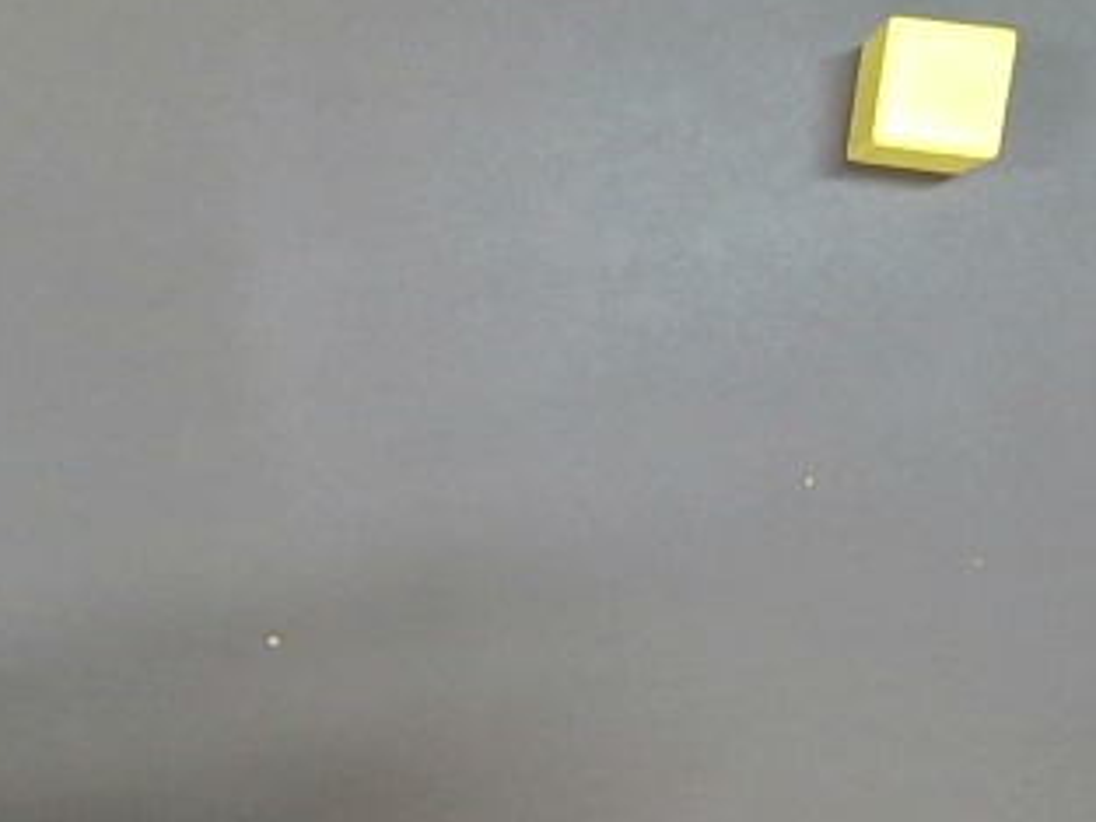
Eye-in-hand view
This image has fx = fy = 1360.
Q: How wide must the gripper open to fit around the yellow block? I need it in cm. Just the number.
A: 5.5
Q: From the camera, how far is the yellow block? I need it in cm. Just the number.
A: 51.0
